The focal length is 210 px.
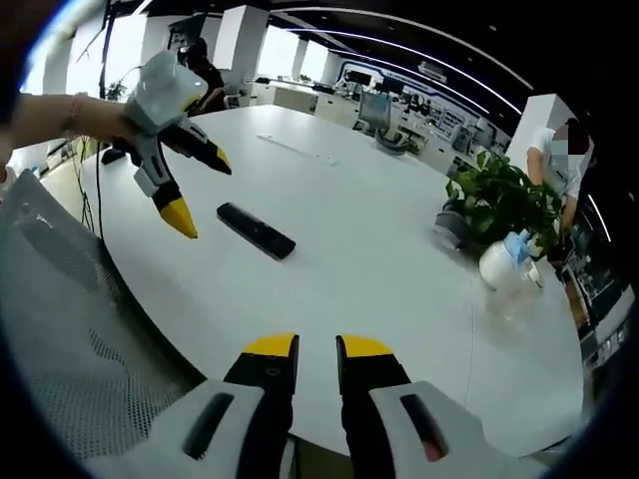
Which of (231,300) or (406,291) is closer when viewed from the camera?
(231,300)

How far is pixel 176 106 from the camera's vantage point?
0.453 feet

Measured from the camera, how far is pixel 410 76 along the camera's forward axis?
3.831 metres

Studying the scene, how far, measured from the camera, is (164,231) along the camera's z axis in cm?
28.7

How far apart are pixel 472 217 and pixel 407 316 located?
0.330 metres

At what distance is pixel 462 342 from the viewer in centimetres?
26.2

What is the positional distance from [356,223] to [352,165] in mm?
304

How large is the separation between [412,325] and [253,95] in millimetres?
3919

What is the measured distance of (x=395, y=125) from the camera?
2.320 meters

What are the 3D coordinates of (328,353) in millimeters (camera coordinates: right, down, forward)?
(13, 135, 224)

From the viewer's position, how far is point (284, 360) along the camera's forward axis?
80 mm

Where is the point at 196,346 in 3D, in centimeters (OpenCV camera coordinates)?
(-13.8, 12.1, 18.8)

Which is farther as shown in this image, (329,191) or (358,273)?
(329,191)

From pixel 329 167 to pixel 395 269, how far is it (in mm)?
366

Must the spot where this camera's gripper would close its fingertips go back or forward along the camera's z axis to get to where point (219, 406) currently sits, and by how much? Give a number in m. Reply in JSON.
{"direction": "back", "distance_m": 0.079}

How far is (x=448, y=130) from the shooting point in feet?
13.416

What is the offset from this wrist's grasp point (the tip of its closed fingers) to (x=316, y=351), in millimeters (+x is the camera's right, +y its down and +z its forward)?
(-13, 76, 95)

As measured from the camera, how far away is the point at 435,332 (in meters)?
0.270

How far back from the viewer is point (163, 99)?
0.414 ft

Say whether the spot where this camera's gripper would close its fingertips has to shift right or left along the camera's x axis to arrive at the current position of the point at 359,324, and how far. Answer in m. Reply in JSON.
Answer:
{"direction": "right", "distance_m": 0.045}

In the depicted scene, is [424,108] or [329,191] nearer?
[329,191]

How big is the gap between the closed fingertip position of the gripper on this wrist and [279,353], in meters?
0.052

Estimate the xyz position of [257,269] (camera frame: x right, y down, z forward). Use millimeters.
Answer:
(-85, 42, 286)

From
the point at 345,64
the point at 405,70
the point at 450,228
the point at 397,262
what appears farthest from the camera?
the point at 345,64

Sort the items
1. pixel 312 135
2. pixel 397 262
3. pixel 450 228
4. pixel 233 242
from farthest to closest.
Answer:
pixel 312 135, pixel 450 228, pixel 397 262, pixel 233 242

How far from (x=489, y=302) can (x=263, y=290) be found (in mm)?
472

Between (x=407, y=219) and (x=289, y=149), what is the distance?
1.356ft
